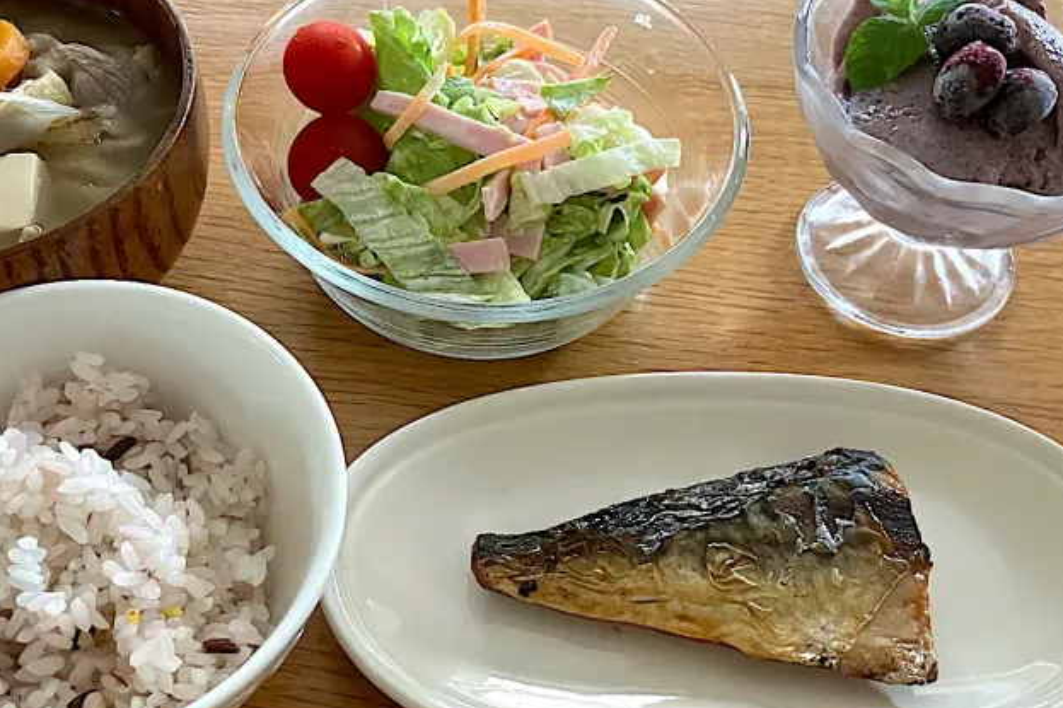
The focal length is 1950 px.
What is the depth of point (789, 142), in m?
0.525
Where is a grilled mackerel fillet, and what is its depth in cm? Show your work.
Pixel: (746, 565)
Edges: (473, 551), (927, 575)
Size in pixels = √((927 − 473)² + (575 − 551)²) = 455 px
Real size ≈ 9.9 cm
Distance from the camera = focal length × real size ÷ size in pixels = 1950 × 9.9 ÷ 455 = 42.4 cm
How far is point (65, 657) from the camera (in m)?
0.394
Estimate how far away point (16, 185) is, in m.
0.452
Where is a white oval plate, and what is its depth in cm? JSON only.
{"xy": [714, 702], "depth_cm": 41.9}
